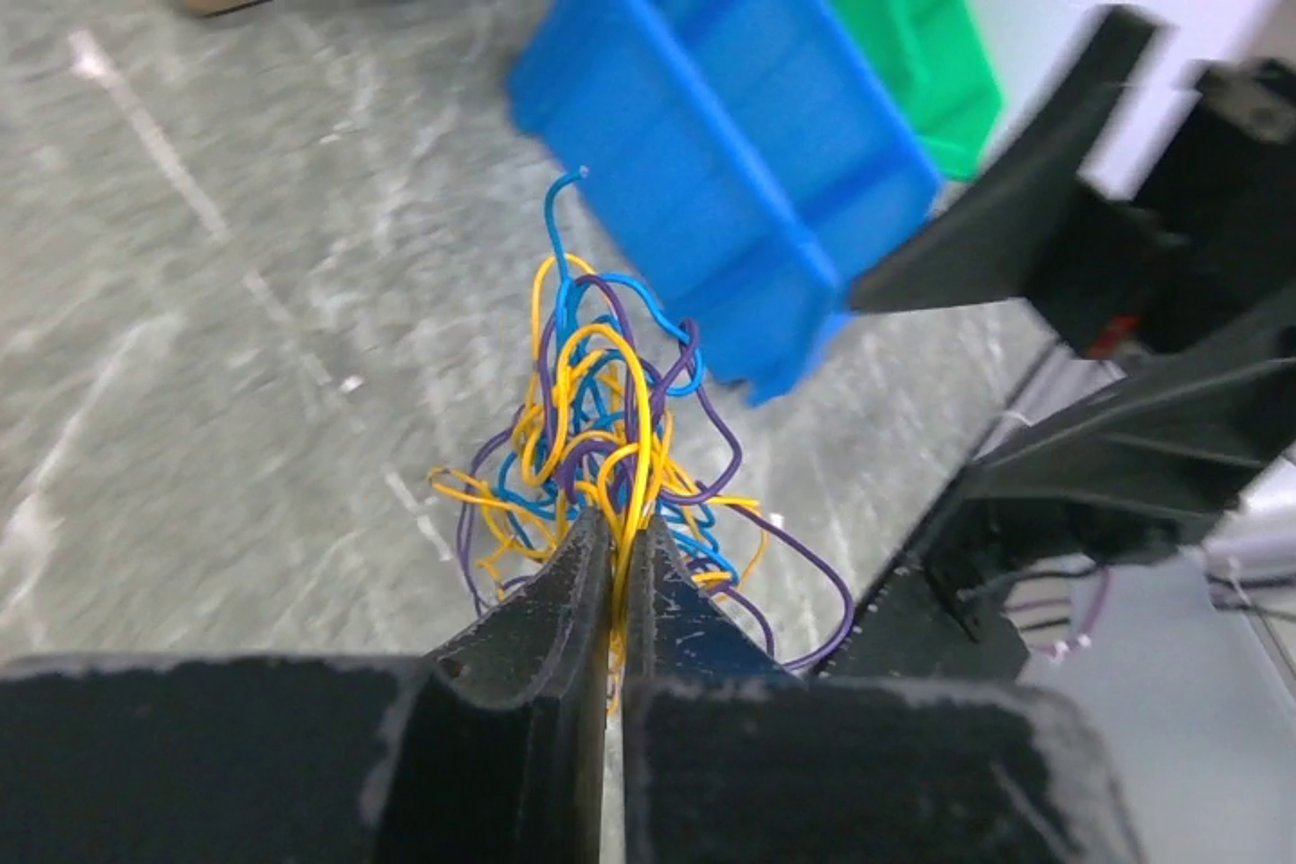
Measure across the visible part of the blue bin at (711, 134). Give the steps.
True size ≈ 17.4 cm
Edge pixels: (616, 239), (856, 49)
Apparent size = sqrt((856 - 616)^2 + (239 - 49)^2) = 306 px
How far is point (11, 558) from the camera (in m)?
0.25
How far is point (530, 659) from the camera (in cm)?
8.0
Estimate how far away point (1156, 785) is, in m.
0.60
